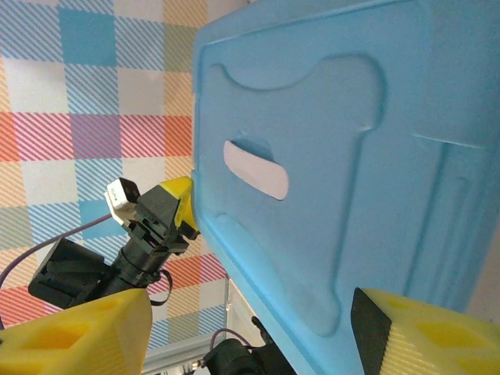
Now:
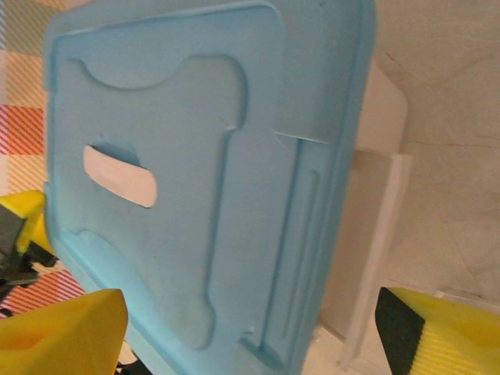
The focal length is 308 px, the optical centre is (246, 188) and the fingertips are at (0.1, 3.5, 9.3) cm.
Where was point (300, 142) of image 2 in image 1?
[446, 146]
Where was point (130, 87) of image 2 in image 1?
[266, 87]
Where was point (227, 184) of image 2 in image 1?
[361, 183]
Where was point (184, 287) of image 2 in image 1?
[311, 276]
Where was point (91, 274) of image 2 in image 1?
[228, 253]
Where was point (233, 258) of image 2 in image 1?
[365, 255]
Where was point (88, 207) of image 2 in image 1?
[227, 195]
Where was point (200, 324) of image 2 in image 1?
[325, 313]
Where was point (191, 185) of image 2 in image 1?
[323, 181]
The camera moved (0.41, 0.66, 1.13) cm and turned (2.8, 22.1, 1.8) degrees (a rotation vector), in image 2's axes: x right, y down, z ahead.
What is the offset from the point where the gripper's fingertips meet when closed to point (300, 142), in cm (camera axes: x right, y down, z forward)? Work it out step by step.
Match in image 1: (446, 146)
Lens distortion: small
Without the rotation = (446, 146) rotated by (-2.8, -22.1, -1.8) degrees = (304, 163)
Shift in y = 163 - 142 = 21 px
Pixels from centre = 163 - 188 = -25 px
Depth = (focal length × move down - pixels from centre × move ahead) / shift = (308 × 0.66 - (-25) × 1.13) / 21 = (203.28 - (-28.25)) / 21 = 231.53 / 21 = 11.0 cm
Right of the camera = (x - centre x) × depth / focal length = (300 - 246) × 11.0 / 308 = 1.9 cm
Down from the camera = (y - centre y) × depth / focal length = (142 - 188) × 11.0 / 308 = -1.6 cm
Offset = (right, down, depth) - fingertips = (1.9, -1.6, 11.0) - (0.1, 3.5, 9.3) = (1.8, -5.1, 1.7) cm
If I closed now, would that point be between the fingertips? no
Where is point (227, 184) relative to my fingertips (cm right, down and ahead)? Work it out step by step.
Match in image 1: (361, 183)
Lens distortion: small
Without the rotation = (361, 183) rotated by (-2.8, -22.1, -1.8) degrees = (237, 197)
Shift in y = 197 - 184 = 13 px
Pixels from centre = 197 - 188 = 9 px
Depth = (focal length × move down - pixels from centre × move ahead) / shift = (308 × 0.66 - 9 × 1.13) / 13 = (203.28 - 10.17) / 13 = 193.11 / 13 = 14.9 cm
Right of the camera = (x - centre x) × depth / focal length = (227 - 246) × 14.9 / 308 = -0.9 cm
Down from the camera = (y - centre y) × depth / focal length = (184 - 188) × 14.9 / 308 = -0.2 cm
Offset = (right, down, depth) - fingertips = (-0.9, -0.2, 14.9) - (0.1, 3.5, 9.3) = (-1.0, -3.7, 5.6) cm
If I closed now, would that point be between the fingertips? no
